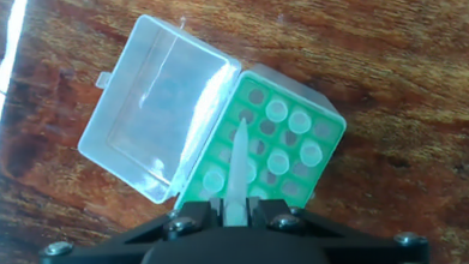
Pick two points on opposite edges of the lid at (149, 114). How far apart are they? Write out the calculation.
Real size: about 12.7 cm
Opposite edges: (117, 177), (191, 36)
Size in pixels = sqrt((191 - 117)^2 + (177 - 36)^2) = 159 px
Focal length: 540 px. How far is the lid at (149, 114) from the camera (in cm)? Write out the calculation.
Distance = focal length * real size / size in pixels = 540 * 12.7 / 159 = 43.1 cm
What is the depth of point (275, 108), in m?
0.392
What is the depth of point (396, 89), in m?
0.523
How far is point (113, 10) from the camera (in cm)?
53.3
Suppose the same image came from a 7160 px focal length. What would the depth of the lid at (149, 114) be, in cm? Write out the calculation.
Distance = focal length * real size / size in pixels = 7160 * 12.7 / 159 = 571.9 cm
